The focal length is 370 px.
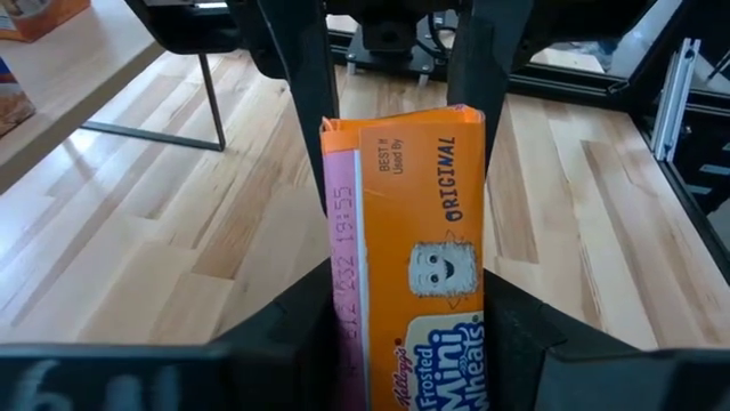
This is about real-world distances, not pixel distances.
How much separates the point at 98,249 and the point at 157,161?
0.374 ft

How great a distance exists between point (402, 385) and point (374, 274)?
0.023 metres

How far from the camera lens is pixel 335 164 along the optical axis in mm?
77

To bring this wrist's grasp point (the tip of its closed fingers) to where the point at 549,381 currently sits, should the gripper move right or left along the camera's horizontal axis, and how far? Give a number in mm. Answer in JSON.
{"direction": "right", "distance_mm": 18}

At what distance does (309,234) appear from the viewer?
0.346 metres

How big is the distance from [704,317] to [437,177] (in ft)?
1.292

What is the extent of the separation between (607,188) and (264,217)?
15.33 inches

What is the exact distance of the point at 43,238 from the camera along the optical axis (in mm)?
316

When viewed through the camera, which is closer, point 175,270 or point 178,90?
point 175,270

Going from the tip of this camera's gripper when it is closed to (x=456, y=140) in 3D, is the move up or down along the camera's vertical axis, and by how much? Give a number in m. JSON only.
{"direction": "up", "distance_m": 0.033}

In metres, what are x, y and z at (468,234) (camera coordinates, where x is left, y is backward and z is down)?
(-0.020, -0.075, 0.005)

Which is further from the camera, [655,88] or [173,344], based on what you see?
[655,88]

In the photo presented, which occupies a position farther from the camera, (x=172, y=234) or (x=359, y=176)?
(x=172, y=234)

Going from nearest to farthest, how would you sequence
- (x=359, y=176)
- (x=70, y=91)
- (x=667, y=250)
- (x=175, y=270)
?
(x=359, y=176) < (x=70, y=91) < (x=175, y=270) < (x=667, y=250)

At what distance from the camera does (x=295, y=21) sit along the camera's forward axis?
0.325 ft

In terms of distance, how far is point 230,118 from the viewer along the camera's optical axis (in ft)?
1.476

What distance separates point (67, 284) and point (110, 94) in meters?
0.164

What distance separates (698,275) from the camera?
1.167 feet

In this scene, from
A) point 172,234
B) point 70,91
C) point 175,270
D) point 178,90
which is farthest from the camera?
point 178,90

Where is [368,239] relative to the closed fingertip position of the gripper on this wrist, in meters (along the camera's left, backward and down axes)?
(0.010, 0.035, -0.013)

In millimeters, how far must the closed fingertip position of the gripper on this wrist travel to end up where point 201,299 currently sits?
239

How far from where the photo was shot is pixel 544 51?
650mm

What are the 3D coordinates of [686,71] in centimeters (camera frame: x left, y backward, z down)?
(-41.0, -47.0, -17.6)

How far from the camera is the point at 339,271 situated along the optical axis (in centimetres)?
7.8

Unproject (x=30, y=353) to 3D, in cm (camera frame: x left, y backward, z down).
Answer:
(3.2, -3.5, 1.4)

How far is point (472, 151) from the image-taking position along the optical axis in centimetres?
7.5
